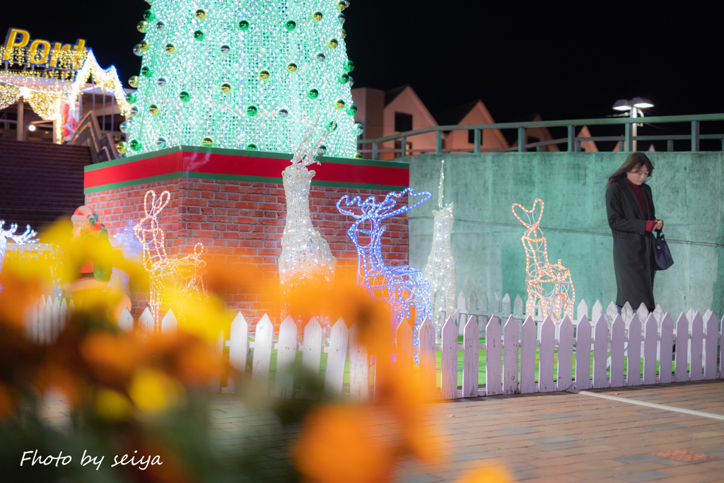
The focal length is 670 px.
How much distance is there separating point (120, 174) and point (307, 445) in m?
9.48

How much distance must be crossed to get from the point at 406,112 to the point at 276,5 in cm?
3639

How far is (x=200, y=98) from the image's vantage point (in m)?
9.30

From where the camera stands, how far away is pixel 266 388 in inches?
45.6

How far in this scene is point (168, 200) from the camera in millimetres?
9023

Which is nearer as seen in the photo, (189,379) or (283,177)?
(189,379)

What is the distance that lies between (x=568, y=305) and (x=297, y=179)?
4820 millimetres

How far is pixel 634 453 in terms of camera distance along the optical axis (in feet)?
15.2

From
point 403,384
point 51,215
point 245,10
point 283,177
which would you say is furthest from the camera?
point 51,215

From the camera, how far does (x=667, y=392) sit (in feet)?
23.8

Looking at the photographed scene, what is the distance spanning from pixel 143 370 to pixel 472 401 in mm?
5498

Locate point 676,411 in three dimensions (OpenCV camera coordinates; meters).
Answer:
(2.89, 1.56, 6.20)

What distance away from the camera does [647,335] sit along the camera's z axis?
312 inches

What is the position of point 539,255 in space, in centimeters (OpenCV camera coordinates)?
(319, 25, 1211)

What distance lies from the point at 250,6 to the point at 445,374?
230 inches

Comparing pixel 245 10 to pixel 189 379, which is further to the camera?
pixel 245 10

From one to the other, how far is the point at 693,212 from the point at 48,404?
40.1 feet

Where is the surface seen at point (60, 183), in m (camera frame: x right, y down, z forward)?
(-8.87, -1.70, 19.84)

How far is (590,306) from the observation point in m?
12.3

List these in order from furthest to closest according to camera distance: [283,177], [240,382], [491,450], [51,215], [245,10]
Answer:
[51,215] > [245,10] > [283,177] > [491,450] > [240,382]

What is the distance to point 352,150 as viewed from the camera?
406 inches

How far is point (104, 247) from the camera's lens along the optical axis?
807 centimetres

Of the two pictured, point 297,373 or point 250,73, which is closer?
point 297,373
